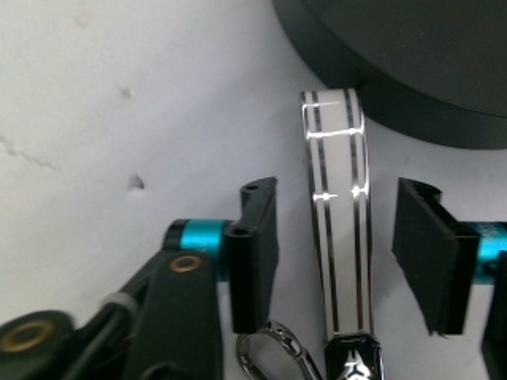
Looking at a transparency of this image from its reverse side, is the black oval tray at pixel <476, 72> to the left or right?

Left

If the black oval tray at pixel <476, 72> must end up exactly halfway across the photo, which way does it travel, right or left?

Left

